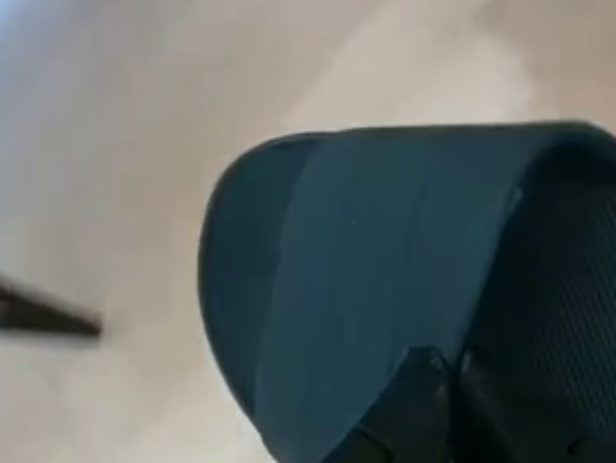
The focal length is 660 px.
Question: Measured from the camera, is the surface at (417, 290) farther than the surface at (114, 77)?
A: No
B: Yes
Answer: A

Question: Measured from the camera, is the surface at (546, 433) farther than the surface at (59, 328)?
A: No
B: Yes
Answer: A

Question: Measured from the camera, is the surface at (439, 280) farther than the surface at (390, 47)?
A: Yes
B: No
Answer: B

Question: distance camera the surface at (120, 405)
A: 0.168 meters
B: 0.053 meters
C: 0.095 meters
D: 0.299 meters
Answer: D

Question: The surface at (390, 47) to the surface at (439, 280), how far?
A: 0.154 meters
B: 0.655 meters
C: 0.250 meters
D: 0.405 meters
Answer: C

Question: How much distance lies between the surface at (120, 405) and the surface at (417, 290), point to point?
A: 0.225 meters
B: 0.143 meters
C: 0.091 meters
Answer: A

